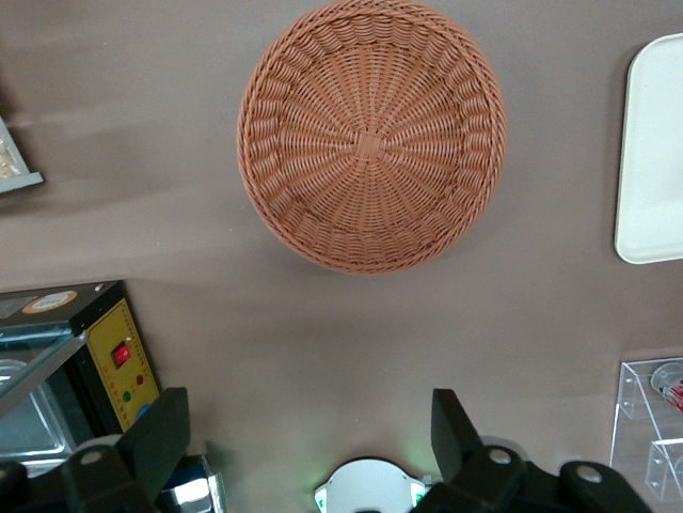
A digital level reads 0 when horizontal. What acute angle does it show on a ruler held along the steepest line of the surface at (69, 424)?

Around 13 degrees

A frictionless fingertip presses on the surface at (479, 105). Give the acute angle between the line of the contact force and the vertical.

Around 61 degrees

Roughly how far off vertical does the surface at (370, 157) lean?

Around 88 degrees

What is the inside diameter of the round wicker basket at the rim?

Around 27.3 cm

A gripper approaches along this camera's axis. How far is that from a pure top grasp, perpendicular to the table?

Around 21 degrees

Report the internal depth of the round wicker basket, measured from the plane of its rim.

Around 4.6 cm

